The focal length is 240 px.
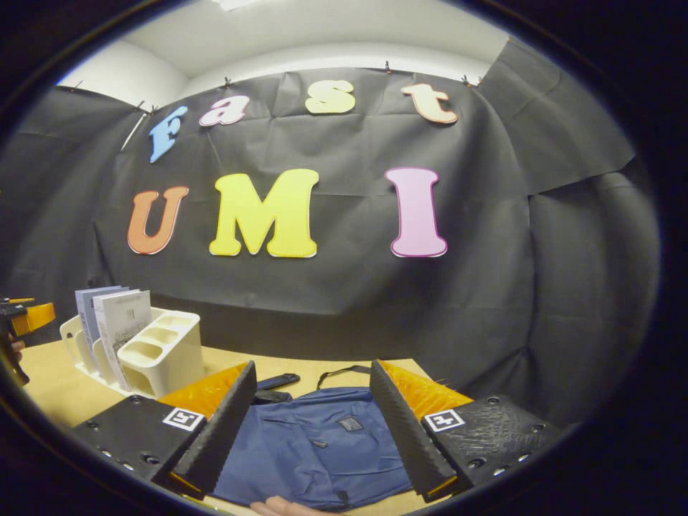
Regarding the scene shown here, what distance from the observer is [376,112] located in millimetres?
711

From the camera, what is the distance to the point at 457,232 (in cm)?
61.3

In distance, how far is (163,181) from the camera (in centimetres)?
71.5

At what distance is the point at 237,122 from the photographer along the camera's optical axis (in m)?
0.737

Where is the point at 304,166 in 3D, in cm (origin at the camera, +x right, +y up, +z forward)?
(-11.4, 33.0, 68.6)

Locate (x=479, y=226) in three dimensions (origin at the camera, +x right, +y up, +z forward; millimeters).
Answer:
(401, 112, 611)

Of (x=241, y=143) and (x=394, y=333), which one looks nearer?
(x=394, y=333)

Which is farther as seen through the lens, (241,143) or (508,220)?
(241,143)

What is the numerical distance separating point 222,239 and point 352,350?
55.5 cm

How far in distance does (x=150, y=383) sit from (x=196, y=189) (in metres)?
0.742

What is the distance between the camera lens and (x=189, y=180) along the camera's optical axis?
710mm

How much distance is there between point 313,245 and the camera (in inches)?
25.42

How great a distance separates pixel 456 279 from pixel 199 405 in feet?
2.169

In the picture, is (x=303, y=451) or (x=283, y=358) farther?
(x=283, y=358)

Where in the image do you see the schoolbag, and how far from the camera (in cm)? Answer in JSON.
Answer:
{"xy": [315, 451], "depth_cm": 20.9}

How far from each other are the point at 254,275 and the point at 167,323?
0.300 meters

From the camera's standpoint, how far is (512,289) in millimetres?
582

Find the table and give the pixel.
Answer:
(64, 388)

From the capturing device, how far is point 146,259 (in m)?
0.660
